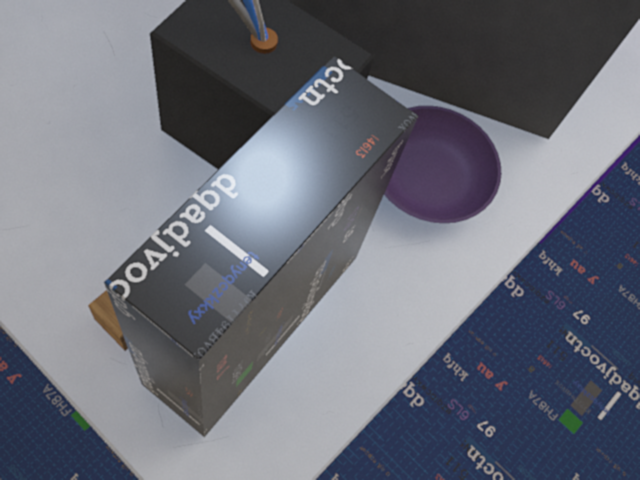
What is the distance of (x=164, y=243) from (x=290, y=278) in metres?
0.07

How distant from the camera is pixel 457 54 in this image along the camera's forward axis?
59.9 centimetres

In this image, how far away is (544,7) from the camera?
53.0 cm

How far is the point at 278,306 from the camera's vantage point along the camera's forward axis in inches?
16.60

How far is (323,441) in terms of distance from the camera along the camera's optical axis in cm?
52.4

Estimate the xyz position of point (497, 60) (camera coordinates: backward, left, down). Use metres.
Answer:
(-0.590, -0.138, -0.140)

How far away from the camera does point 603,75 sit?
0.69 meters

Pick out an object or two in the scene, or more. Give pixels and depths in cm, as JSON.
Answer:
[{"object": "bowl", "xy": [445, 168], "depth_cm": 62.3}]

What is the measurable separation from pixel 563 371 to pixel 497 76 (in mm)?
1075

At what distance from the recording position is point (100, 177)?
0.58 meters

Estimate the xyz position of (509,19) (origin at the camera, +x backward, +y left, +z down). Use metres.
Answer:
(-0.550, -0.137, -0.160)

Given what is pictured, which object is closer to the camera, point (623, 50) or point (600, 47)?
point (600, 47)

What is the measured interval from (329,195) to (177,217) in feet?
0.25

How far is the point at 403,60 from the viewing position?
0.62m

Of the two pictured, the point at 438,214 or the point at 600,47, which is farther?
the point at 438,214

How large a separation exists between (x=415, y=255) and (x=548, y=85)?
170 millimetres

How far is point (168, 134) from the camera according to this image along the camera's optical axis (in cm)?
60.4

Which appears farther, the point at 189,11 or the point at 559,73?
the point at 559,73
